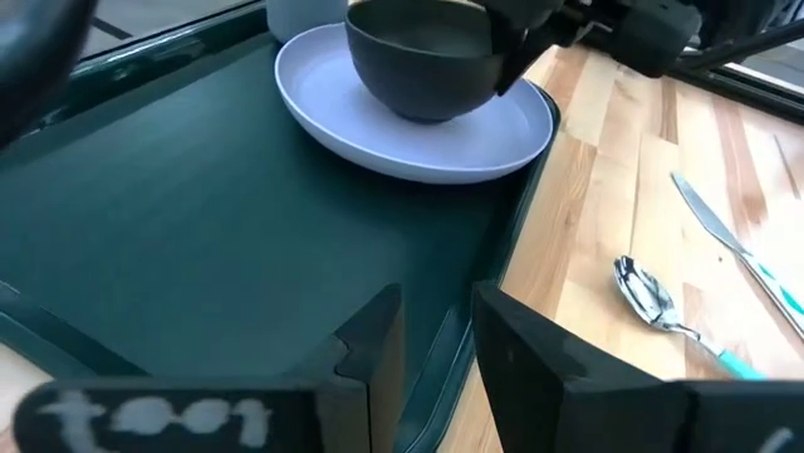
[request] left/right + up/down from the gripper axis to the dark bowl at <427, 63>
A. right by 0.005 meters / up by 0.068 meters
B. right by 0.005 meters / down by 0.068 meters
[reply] A
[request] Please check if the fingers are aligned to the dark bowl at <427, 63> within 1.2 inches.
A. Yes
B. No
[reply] B
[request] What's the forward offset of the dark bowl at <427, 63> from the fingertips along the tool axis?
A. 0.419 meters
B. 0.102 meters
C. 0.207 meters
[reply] C
